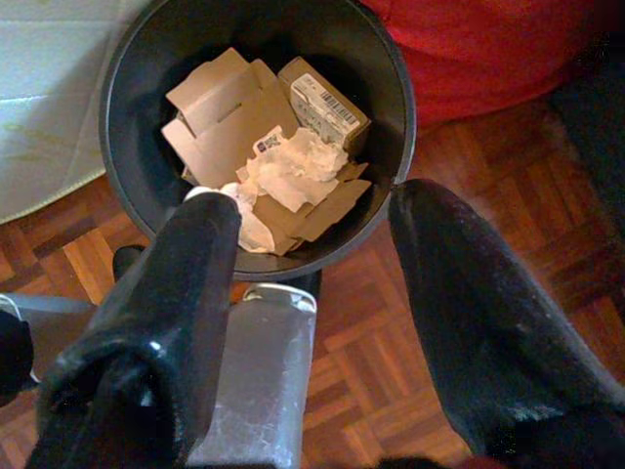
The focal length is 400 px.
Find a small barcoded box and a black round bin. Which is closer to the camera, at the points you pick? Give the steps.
Small barcoded box: pixel (322, 102), depth ≈ 47.2 cm
Black round bin: pixel (118, 137), depth ≈ 39.1 cm
Depths: 39.1 < 47.2
Answer: black round bin
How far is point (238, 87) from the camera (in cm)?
46.8
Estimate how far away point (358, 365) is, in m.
0.649
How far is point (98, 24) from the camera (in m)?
0.356
